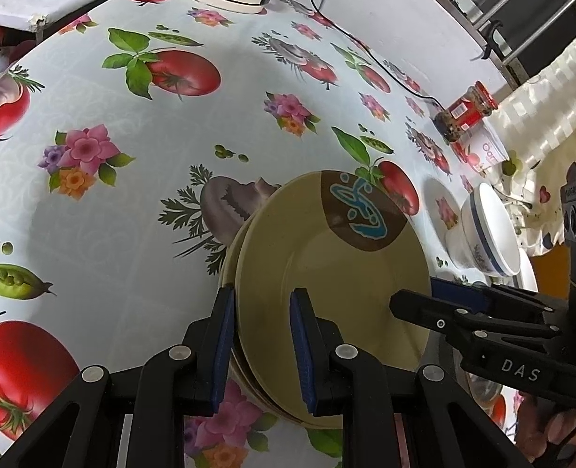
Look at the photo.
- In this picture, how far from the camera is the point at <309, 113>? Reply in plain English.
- The point at <309, 113> sits about 26.6 centimetres away.
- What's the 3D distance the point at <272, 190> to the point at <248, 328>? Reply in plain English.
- Approximately 11.1 centimetres.
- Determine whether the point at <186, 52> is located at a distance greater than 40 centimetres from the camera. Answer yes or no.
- no
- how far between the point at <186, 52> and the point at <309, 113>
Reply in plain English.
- Roughly 13.3 centimetres.
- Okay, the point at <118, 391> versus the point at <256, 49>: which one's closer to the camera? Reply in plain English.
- The point at <118, 391> is the nearer one.
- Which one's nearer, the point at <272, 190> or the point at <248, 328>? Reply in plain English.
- The point at <248, 328> is nearer the lens.
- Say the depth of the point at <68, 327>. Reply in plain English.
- The depth is 10.5 centimetres.
